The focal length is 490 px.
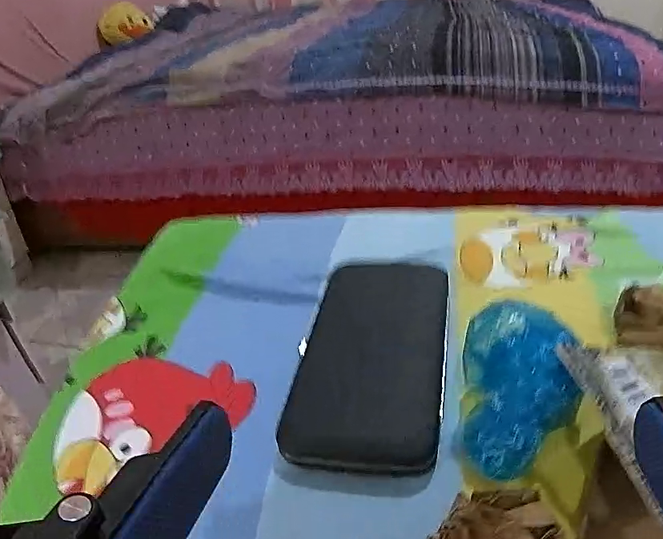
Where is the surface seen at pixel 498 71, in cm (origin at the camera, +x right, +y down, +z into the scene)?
(32.8, -40.8, 91.5)

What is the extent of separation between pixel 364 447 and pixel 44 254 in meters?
1.73

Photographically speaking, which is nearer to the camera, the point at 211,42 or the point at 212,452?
the point at 212,452

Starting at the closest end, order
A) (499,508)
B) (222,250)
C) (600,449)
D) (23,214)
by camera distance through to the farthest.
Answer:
(499,508), (600,449), (222,250), (23,214)

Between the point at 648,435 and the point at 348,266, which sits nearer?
the point at 648,435

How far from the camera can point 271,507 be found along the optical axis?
0.715ft

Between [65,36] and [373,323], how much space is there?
211.4cm

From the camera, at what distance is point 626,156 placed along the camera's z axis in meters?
0.90

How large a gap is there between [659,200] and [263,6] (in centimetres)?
266.2

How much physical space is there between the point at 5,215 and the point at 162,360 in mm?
1454

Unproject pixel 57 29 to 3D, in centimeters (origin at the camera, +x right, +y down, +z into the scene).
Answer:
(-120.6, -97.3, 167.3)

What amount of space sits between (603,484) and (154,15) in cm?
265.2

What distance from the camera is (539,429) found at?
206 millimetres

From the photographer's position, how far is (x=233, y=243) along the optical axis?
418 mm

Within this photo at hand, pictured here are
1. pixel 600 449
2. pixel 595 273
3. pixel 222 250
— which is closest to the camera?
pixel 600 449

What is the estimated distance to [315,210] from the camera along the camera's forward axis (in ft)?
3.82

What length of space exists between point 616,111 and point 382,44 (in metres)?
0.53

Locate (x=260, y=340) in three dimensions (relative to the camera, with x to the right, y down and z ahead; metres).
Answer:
(-0.047, 0.046, 0.318)

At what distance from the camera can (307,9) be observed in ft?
7.44

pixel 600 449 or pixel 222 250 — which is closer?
pixel 600 449

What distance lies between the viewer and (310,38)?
3.973ft

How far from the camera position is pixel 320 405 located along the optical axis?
0.816ft

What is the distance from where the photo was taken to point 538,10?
1483 mm
